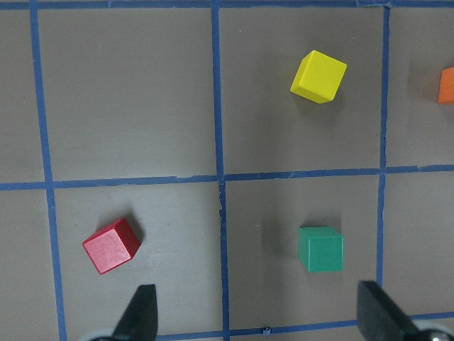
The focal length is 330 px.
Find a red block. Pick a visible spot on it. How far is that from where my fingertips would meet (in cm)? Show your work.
Where the fingertips would meet: at (254, 289), depth ≈ 16.0 cm
Red block: at (112, 245), depth ≈ 42.1 cm
Ahead = object depth − fingertip depth = 42.1 − 16.0 = 26.1 cm
Right of the fingertips ≈ -16.1 cm
Down from the fingertips ≈ 3.7 cm
Straight-line distance = √(ahead² + right² + down²) = √(26.1² + (-16.1)² + 3.7²) = 30.9 cm
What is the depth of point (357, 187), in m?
0.49
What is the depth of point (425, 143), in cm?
49.1
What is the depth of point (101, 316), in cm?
48.2
